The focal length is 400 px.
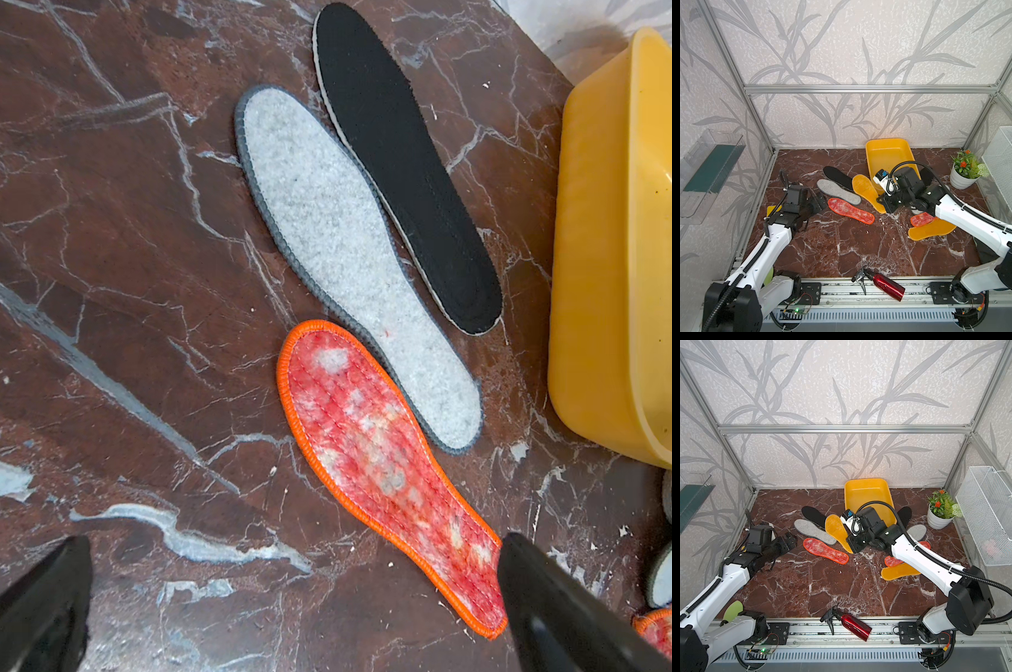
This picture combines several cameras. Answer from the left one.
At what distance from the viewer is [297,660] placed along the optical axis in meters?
0.215

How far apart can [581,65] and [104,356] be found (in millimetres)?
543

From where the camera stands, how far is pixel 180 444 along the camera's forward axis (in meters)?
0.195

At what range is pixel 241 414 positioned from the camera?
8.41 inches

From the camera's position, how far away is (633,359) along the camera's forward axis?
0.952ft

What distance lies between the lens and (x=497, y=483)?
31.6 centimetres

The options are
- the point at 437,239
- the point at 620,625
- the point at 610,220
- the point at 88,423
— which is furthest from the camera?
the point at 610,220

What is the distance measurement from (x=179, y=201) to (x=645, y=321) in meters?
0.486

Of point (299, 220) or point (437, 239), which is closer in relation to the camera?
point (299, 220)

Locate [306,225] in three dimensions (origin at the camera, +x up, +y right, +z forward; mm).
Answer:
(62, -19, 241)

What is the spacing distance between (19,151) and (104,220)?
44mm

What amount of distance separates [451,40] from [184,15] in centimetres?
23.2

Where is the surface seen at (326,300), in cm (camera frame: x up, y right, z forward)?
(2.1, -0.7, 24.5)

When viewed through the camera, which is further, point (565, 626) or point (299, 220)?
point (299, 220)

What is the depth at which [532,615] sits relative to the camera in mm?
87

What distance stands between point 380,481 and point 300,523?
0.054m

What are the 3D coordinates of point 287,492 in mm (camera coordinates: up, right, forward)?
(-81, -27, 224)

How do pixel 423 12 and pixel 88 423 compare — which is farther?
pixel 423 12

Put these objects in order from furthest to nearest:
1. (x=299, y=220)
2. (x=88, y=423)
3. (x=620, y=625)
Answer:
1. (x=299, y=220)
2. (x=88, y=423)
3. (x=620, y=625)

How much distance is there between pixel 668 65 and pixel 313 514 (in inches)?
19.35

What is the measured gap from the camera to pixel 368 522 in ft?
0.778

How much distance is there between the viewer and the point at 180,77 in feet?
0.704

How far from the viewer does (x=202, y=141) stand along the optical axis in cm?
21.8
